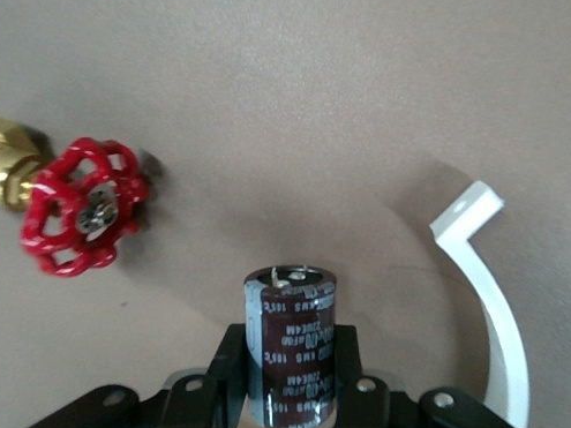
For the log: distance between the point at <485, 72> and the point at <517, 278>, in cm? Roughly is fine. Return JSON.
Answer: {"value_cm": 8}
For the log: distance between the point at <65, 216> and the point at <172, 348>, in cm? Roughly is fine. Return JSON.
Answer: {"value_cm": 8}
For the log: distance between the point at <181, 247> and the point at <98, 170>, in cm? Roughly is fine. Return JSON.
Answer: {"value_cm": 5}
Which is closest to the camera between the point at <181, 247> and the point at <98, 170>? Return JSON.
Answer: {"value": "point at <98, 170>"}
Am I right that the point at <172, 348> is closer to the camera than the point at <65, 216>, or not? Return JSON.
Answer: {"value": false}
